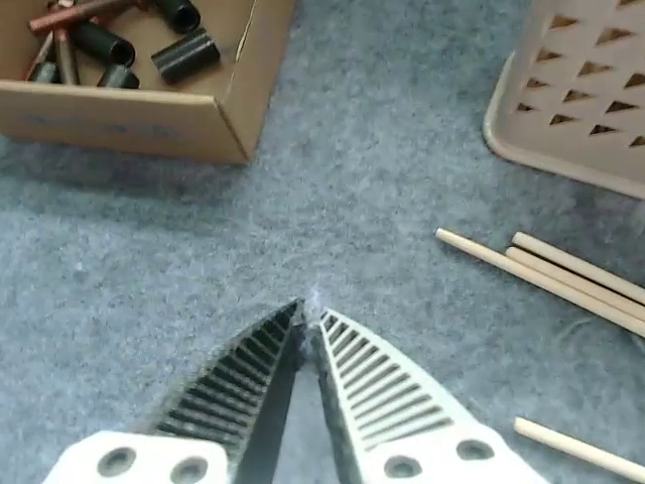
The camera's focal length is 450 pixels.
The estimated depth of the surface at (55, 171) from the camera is 9.9 inches.
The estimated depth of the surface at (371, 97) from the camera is 9.9 inches.
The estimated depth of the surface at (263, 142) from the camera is 9.7 inches.
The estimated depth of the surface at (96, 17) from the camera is 10.8 inches.
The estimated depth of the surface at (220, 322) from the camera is 8.2 inches.
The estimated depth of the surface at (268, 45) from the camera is 9.5 inches.
